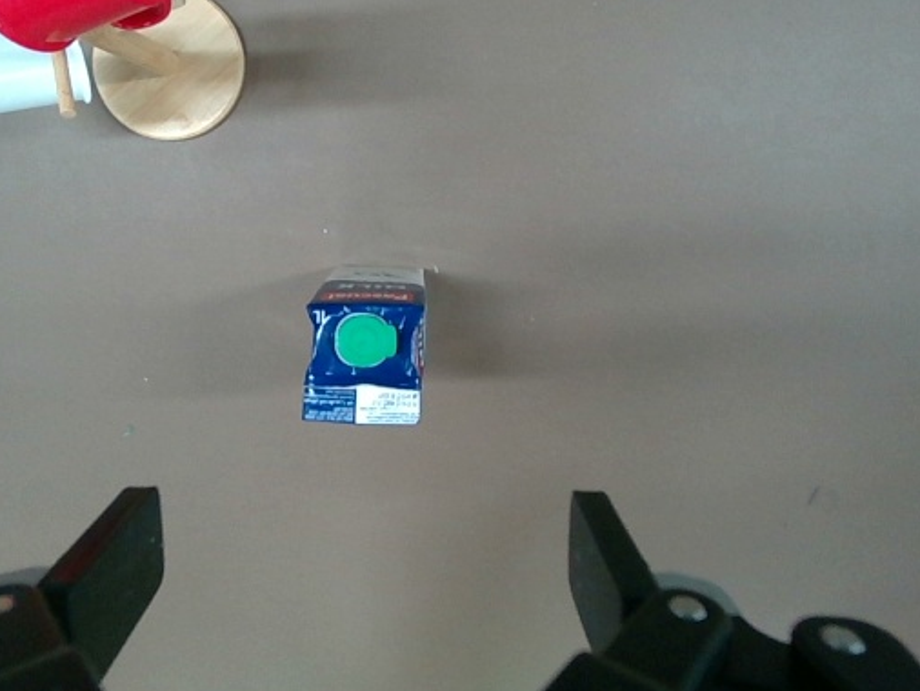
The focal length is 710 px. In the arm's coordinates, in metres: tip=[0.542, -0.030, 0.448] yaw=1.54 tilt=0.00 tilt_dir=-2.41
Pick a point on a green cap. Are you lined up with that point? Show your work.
Green cap: at (364, 337)
Where the gripper would land: (393, 335)
Gap right in the image ~ -0.018 m
Gap up in the image ~ -0.001 m
Image right, in the arm's axes = (cos(yaw), sin(yaw)) = (cos(1.54), sin(1.54)) = (0.031, 1.000)
Image up, in the arm's axes = (-sin(yaw), cos(yaw)) = (-1.000, 0.031)
Move = gap right * image right + gap up * image up = -0.018 * (0.031, 1.000) + (-0.001) * (-1.000, 0.031) = (0.000, -0.018) m
Target = tip + move = (0.542, -0.030) + (0.000, -0.018) = (0.542, -0.048) m
Length of the move = sqrt(0.000**2 + (-0.018)**2) = 0.018 m
Lined up (within 0.02 m)? 0.018 < 0.02, so yes
